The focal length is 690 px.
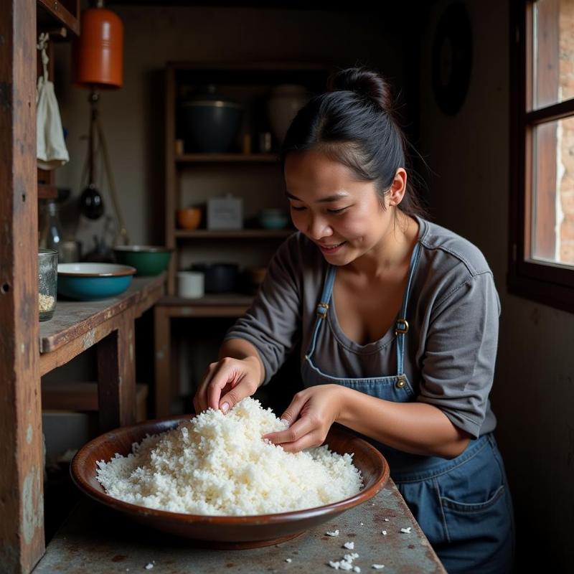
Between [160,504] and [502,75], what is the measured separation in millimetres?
2077

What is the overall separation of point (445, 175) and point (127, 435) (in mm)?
2282

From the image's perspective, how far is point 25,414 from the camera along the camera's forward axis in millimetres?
1023

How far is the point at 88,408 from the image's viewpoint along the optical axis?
283cm

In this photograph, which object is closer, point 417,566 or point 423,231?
point 417,566

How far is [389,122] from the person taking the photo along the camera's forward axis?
162 cm

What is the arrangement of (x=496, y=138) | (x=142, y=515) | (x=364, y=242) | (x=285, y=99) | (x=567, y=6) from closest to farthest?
1. (x=142, y=515)
2. (x=364, y=242)
3. (x=567, y=6)
4. (x=496, y=138)
5. (x=285, y=99)

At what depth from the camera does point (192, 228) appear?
154 inches

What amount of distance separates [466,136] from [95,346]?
2.10 meters

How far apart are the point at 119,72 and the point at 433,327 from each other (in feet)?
7.31

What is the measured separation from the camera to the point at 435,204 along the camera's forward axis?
3.40 m

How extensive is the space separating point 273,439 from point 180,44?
325 centimetres

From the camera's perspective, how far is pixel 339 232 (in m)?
1.52

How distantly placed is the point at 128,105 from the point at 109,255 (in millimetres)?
954

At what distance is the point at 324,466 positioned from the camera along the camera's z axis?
1300 mm

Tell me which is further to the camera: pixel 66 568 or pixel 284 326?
pixel 284 326

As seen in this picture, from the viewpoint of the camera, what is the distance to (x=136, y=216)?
405 centimetres

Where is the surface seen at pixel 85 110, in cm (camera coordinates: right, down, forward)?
(-116, -102, 396)

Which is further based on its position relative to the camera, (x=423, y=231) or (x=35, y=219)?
(x=423, y=231)

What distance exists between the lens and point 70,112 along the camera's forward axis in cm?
395

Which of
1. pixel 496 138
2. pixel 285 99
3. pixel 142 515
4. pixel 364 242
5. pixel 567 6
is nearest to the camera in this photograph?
pixel 142 515

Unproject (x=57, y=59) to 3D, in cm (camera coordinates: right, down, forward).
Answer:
(-130, -129, 389)

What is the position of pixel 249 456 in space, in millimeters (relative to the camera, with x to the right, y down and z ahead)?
(-64, 289, 1169)
